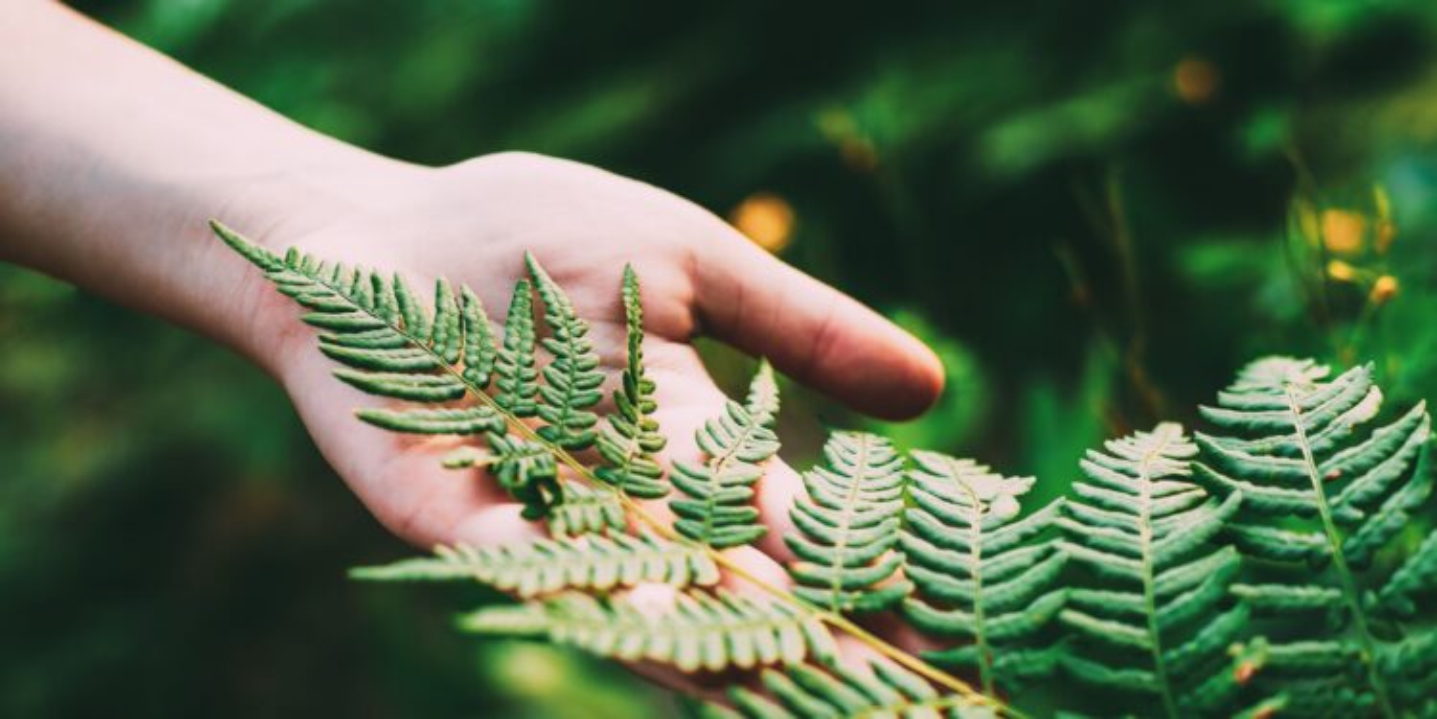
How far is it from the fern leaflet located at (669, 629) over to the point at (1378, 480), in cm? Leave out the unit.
15.9
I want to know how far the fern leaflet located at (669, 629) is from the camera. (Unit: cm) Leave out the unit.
27.7
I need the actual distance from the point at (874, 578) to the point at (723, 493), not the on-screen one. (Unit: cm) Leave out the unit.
4.3
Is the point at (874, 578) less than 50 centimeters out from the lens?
Yes
